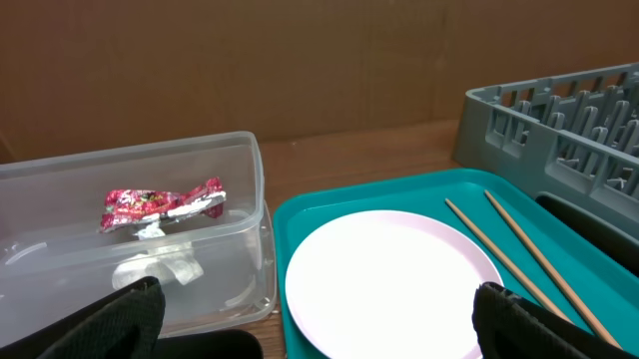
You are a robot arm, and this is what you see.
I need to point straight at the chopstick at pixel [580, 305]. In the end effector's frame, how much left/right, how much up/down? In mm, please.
right 215; down 137
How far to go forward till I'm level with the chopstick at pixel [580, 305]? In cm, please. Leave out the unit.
12
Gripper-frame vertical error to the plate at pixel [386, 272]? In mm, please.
down 144
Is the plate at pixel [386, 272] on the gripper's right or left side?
right
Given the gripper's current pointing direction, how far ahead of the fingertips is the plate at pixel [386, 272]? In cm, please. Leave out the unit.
17
